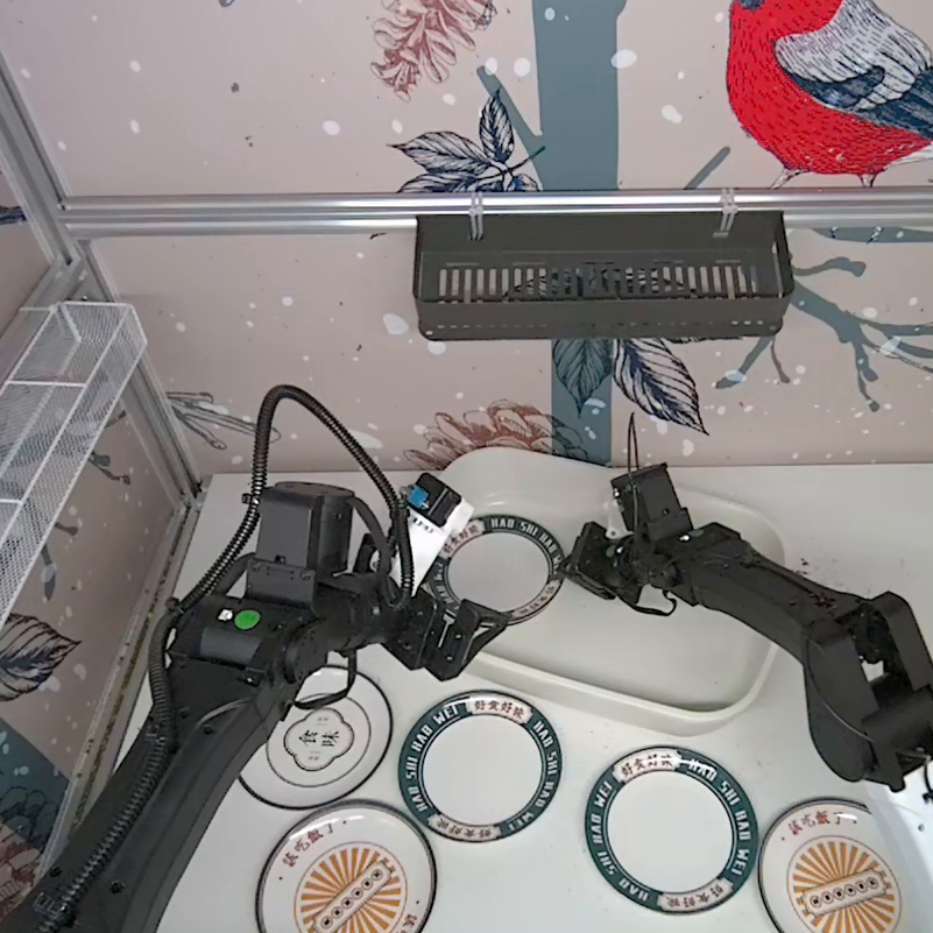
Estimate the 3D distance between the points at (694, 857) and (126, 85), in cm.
97.8
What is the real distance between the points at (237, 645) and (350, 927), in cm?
43.8
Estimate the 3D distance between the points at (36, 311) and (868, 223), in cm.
93.7
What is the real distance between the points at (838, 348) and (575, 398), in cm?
35.5
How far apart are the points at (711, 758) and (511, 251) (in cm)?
60.7
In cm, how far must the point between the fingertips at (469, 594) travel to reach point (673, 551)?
20.9
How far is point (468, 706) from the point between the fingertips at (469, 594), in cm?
25.3
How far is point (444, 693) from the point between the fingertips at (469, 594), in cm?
26.9
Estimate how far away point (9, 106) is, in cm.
84.9
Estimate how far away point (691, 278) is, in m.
1.08
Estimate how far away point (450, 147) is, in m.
0.93
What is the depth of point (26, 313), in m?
0.90
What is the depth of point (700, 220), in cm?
94.3
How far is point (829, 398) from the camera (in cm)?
118.4
